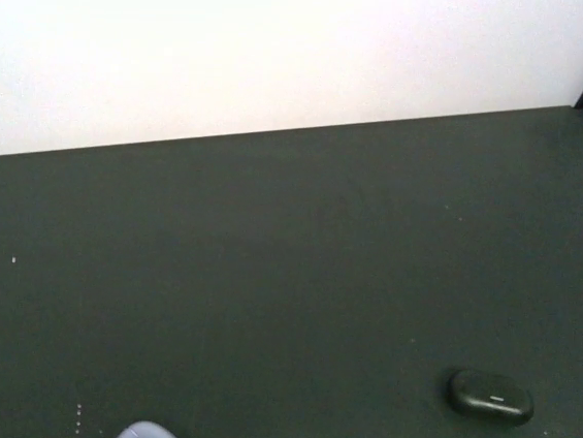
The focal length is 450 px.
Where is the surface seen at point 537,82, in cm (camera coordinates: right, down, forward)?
(41.0, -23.0, 78.9)

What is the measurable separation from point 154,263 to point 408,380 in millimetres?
268

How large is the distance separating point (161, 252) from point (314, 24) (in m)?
0.356

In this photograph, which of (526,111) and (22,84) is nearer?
(22,84)

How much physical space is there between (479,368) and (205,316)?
253 mm

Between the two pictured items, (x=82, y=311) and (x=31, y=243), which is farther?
(x=31, y=243)

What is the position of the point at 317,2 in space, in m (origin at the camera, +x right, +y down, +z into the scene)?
(0.031, -0.275, 0.572)

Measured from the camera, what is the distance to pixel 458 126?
2.417ft

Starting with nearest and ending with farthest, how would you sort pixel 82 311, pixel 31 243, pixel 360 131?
1. pixel 82 311
2. pixel 31 243
3. pixel 360 131

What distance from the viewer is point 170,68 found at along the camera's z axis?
1.867ft

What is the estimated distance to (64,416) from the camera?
1.105 ft

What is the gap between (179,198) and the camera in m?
0.538

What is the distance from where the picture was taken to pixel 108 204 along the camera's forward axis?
51.6 cm

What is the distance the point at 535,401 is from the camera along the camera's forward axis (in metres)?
0.403

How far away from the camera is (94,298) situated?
0.419 meters

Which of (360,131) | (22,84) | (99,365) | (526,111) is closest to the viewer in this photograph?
(99,365)

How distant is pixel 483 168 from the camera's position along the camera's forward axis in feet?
2.158

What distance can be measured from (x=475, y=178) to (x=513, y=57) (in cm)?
24.2

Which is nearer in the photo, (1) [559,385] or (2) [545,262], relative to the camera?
(1) [559,385]

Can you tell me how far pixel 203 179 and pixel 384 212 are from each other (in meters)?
0.230

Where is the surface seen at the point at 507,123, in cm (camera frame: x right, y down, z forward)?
(34.8, -15.6, 76.1)

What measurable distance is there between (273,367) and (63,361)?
0.182 meters

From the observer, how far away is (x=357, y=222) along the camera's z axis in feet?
1.783
